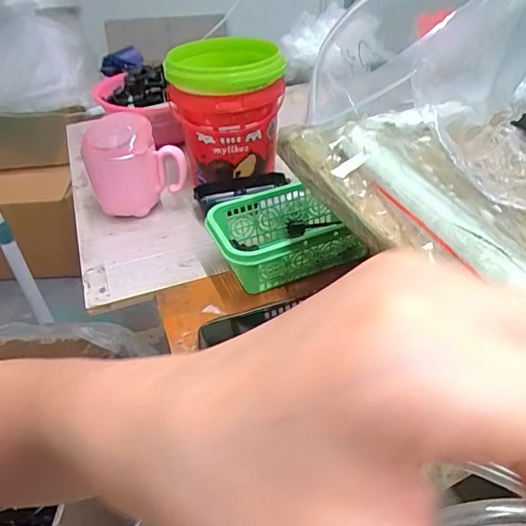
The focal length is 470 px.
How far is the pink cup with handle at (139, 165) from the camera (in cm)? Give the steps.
Edge pixels: (83, 164), (187, 164)
Actual size ≈ 11.9 cm
Size in the image = 187 - 83 = 104 px
Depth = focal length · actual size / size in the image = 470 · 11.9 / 104 = 53.8 cm
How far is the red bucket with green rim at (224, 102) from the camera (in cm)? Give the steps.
Edge pixels: (224, 36), (224, 180)
Actual size ≈ 17.3 cm
Size in the image = 180 - 36 = 144 px
Depth = focal length · actual size / size in the image = 470 · 17.3 / 144 = 56.5 cm
